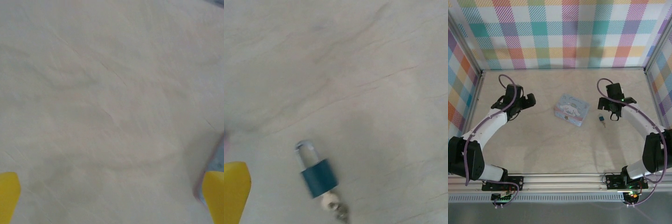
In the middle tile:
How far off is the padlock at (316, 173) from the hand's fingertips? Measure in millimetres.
112 mm
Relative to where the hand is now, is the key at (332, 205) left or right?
left
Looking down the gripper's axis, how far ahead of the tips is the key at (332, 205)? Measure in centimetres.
6.4 cm
